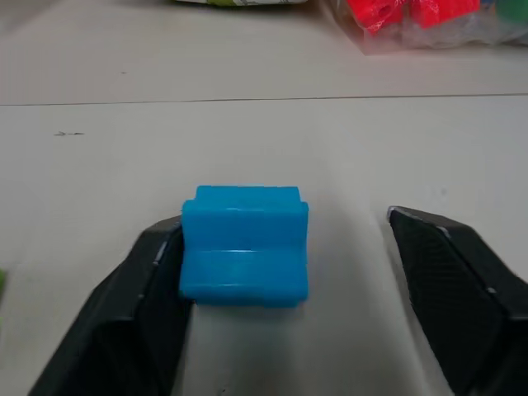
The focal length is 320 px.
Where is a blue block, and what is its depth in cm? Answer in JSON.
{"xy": [245, 244], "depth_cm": 8.4}
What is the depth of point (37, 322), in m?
0.084
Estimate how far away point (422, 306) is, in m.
0.077
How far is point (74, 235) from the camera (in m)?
0.100
